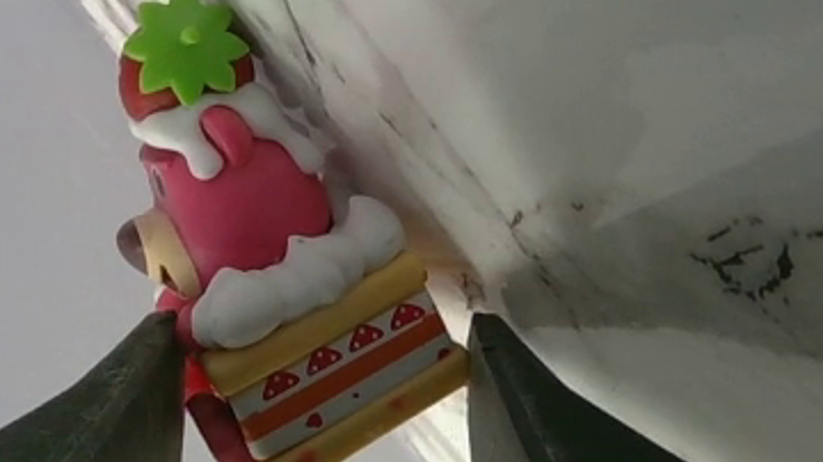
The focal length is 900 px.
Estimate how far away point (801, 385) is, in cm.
9.4
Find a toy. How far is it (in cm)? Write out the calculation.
Position in the image: (309, 328)
Endpoints: (139, 25), (361, 446)
Span in pixels = sqrt((361 - 139)^2 + (446 - 25)^2) = 476 px
Actual span: about 7.3 cm
Depth = focal length * actual span / span in pixels = 900 * 7.3 / 476 = 13.8 cm
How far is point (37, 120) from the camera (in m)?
0.231
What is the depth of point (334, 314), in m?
0.133
